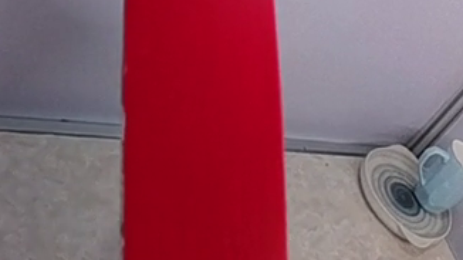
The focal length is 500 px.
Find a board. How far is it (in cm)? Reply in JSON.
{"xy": [203, 135], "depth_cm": 6.3}
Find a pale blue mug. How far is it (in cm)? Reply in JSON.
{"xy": [453, 172], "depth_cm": 70.6}
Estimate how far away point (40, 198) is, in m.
0.52
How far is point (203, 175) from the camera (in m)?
0.06
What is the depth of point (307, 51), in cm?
64.5
